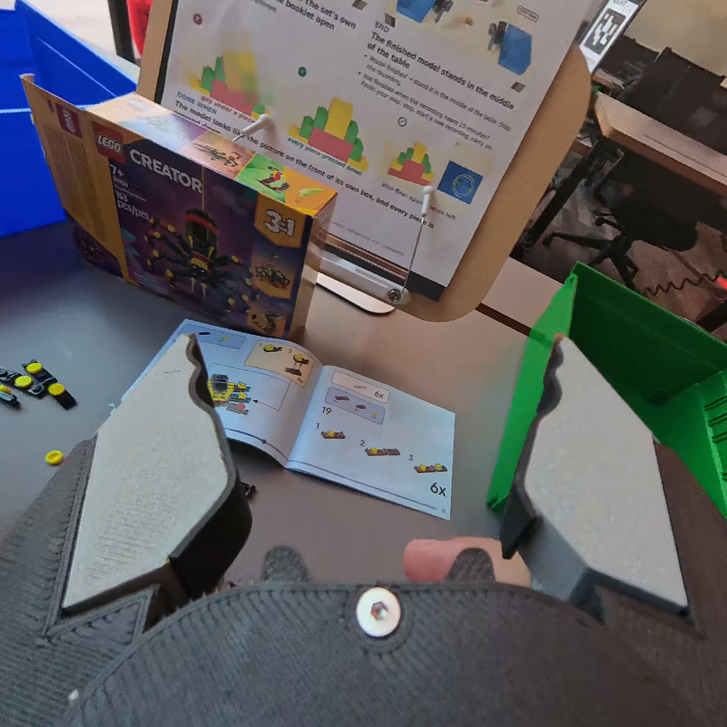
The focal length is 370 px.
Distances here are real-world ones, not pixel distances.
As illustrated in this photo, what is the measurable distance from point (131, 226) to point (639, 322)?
0.52 meters

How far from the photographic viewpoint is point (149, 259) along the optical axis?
30.6cm

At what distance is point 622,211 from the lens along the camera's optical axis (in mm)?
1875

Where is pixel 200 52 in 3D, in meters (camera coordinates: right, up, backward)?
(-0.128, 0.247, -0.293)

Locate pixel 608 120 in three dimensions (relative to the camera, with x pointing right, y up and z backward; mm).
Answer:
(901, 895, -1308)

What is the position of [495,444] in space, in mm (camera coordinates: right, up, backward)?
(126, -76, -347)

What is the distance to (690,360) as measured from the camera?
41.2 centimetres

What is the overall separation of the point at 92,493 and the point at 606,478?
0.328 feet

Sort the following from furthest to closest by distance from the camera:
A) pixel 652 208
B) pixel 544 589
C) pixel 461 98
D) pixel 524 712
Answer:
pixel 652 208 → pixel 461 98 → pixel 544 589 → pixel 524 712

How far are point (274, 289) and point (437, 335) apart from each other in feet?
0.66

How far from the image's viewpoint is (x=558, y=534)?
0.06 meters

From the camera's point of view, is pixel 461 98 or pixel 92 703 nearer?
pixel 92 703

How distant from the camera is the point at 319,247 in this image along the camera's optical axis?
28.4 centimetres

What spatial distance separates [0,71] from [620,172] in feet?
6.40

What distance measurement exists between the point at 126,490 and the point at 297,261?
214 mm

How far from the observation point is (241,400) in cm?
27.9

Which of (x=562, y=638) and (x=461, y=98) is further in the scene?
(x=461, y=98)

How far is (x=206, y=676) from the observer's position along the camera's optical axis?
0.148ft

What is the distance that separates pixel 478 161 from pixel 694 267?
3.50m

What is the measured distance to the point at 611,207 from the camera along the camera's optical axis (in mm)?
1920

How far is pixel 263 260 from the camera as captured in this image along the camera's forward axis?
27.1 centimetres

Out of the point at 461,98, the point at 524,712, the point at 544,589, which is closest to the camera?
the point at 524,712

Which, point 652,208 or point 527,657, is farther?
point 652,208
